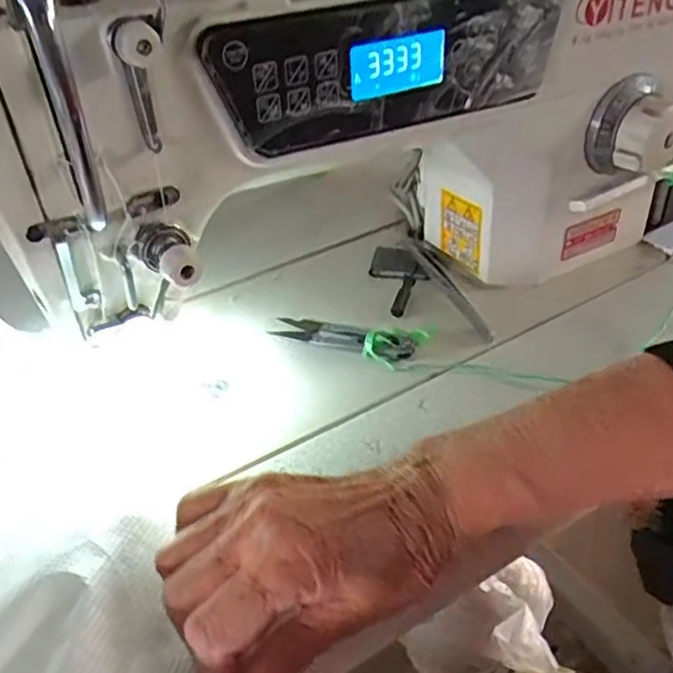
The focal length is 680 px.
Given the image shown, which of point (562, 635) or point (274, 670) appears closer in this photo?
point (274, 670)

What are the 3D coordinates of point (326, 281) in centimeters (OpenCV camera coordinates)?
(-0.8, -4.2, 51.1)

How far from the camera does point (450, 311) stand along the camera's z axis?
1.533ft

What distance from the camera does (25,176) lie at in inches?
11.21

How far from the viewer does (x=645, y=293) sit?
0.460 metres

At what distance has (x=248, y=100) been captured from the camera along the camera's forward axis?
312 millimetres

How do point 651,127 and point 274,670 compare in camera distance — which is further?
point 651,127

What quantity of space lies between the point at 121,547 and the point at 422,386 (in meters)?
0.193

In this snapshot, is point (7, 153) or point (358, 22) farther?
point (358, 22)

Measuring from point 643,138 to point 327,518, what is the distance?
303mm

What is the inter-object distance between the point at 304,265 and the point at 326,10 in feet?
0.770

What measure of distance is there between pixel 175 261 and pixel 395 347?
175mm

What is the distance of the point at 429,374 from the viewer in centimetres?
42.2

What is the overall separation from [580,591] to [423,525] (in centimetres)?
70.4

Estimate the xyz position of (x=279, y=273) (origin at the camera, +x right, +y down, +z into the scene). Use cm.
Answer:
(-4.4, -4.9, 52.0)

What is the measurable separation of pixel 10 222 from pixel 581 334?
1.110ft

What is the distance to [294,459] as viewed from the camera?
37.0cm

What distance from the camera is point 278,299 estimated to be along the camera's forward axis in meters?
0.495

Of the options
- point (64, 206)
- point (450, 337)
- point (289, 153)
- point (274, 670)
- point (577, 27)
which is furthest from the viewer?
point (450, 337)

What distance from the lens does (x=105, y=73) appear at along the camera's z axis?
28.0 cm

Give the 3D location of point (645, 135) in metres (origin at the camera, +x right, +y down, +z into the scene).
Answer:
(0.186, -0.121, 0.407)

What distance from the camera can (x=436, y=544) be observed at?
0.935 feet

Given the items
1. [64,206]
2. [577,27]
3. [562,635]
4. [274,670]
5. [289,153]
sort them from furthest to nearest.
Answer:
[562,635], [577,27], [289,153], [64,206], [274,670]
